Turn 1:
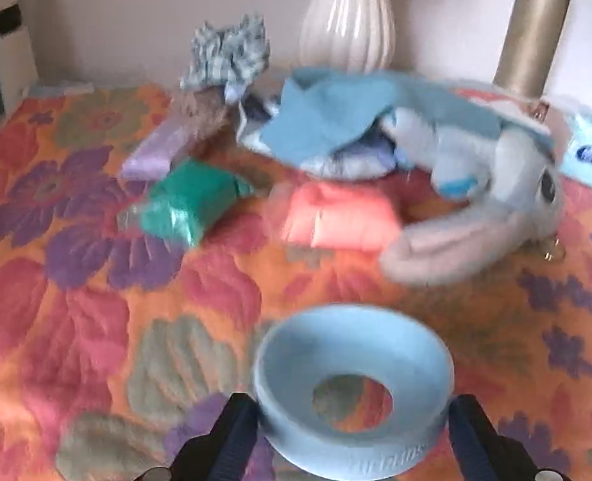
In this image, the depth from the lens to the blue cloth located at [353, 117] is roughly 17.0 cm.
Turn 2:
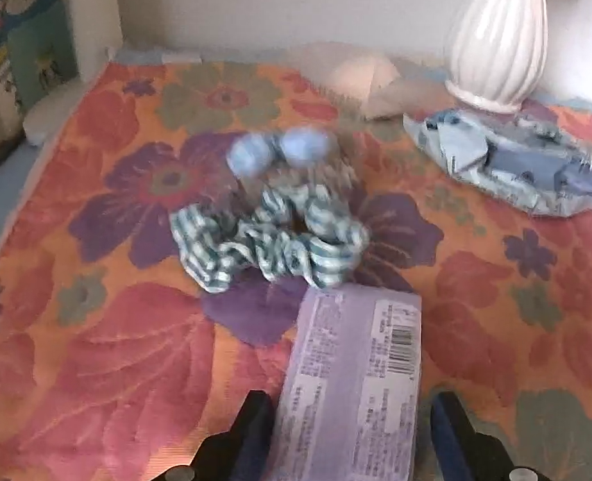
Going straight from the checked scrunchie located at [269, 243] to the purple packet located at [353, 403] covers 6.3 cm.
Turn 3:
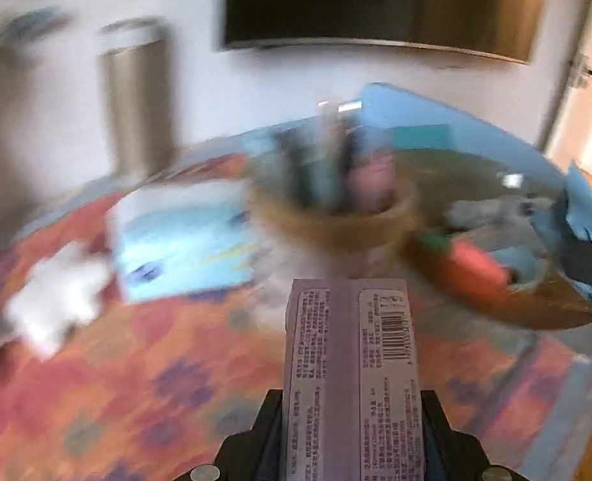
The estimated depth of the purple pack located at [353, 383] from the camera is 10.5 cm.
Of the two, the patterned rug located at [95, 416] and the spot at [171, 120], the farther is the spot at [171, 120].
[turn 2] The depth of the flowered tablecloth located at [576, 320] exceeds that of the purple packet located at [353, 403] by 4.2 cm.
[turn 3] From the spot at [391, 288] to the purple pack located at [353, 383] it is 3.9 cm.
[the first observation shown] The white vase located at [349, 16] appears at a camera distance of 30.1 cm.
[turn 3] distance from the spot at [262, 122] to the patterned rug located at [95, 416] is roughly 50.7 cm
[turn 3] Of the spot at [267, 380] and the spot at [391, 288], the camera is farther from the spot at [267, 380].
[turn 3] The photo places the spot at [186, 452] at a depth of 20.5 cm.
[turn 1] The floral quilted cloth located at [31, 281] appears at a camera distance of 17.9 cm.
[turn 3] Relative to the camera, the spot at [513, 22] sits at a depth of 75.9 cm.
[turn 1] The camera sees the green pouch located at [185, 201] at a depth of 18.4 cm.
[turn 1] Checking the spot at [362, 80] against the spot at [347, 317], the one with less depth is the spot at [347, 317].
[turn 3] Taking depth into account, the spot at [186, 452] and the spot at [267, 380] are 7.3 cm apart.
